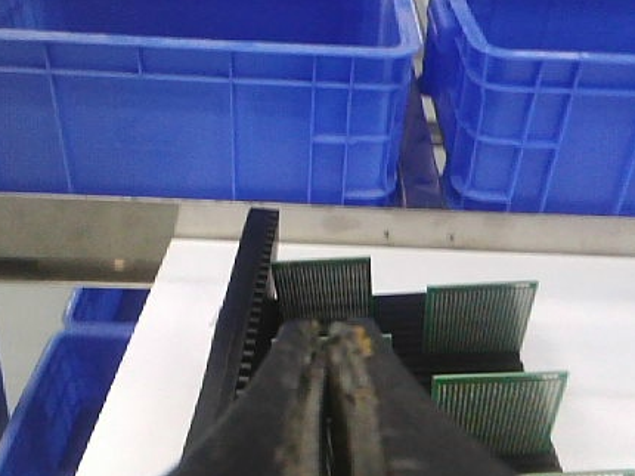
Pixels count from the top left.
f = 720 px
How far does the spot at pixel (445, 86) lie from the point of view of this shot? The spot at pixel (445, 86) sits about 692 millimetres away.
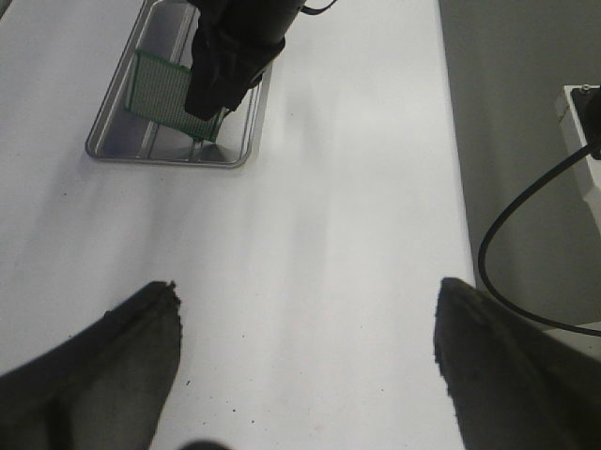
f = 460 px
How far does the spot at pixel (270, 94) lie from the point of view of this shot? The spot at pixel (270, 94) sits about 450 millimetres away.
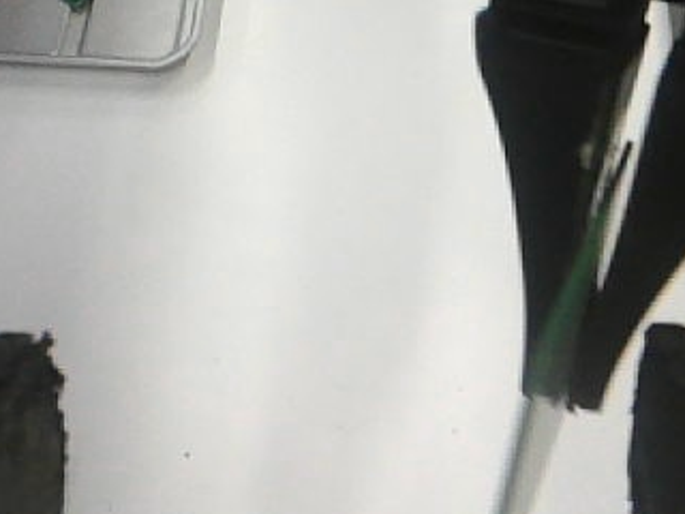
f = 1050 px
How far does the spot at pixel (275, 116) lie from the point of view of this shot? The spot at pixel (275, 116) sits about 388 millimetres away.
